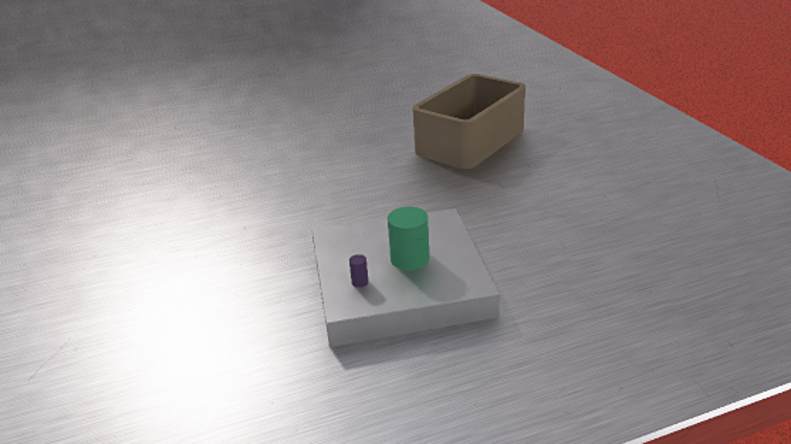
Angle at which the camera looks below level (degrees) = 32 deg
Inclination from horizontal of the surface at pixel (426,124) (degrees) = 90 deg
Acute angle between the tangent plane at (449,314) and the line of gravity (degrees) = 0 deg
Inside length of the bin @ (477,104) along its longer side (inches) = 3.4 inches
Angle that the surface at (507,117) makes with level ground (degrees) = 90 deg
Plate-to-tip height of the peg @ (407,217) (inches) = 1.2 inches
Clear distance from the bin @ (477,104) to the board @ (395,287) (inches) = 3.5 inches
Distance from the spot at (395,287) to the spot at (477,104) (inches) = 11.1 inches
